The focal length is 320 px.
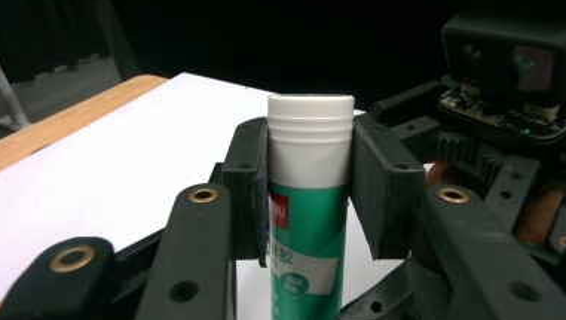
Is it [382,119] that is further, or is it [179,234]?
[382,119]

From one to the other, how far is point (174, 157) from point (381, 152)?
1.059 feet

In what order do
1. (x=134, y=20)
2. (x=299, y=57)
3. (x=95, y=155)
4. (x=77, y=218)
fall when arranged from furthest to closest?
1. (x=134, y=20)
2. (x=299, y=57)
3. (x=95, y=155)
4. (x=77, y=218)

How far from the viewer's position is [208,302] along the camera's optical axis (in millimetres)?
49

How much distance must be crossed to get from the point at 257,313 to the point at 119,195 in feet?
0.603

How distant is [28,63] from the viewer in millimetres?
1931

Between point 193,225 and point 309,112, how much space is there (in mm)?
46

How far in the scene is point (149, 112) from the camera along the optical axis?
45.0 centimetres

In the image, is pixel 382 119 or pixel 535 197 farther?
pixel 382 119

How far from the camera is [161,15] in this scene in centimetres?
111.0

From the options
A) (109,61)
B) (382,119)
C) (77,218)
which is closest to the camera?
(382,119)

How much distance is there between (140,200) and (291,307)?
25.1 cm

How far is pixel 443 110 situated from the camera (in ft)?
0.463

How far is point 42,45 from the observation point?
77.48 inches

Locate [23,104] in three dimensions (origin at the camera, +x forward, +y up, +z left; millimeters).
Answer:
(1745, 297, 1404)

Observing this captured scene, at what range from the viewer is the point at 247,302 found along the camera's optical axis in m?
0.232

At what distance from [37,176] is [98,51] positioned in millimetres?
2365

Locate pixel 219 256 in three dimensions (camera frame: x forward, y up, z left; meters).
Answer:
(0.058, -0.017, 0.011)

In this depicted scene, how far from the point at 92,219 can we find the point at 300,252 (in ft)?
0.856

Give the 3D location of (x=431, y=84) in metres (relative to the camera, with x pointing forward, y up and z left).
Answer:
(0.161, 0.038, -0.075)

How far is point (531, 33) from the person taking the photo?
0.108 meters

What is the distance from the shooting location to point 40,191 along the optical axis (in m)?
0.319

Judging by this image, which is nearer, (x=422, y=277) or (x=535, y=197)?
(x=422, y=277)
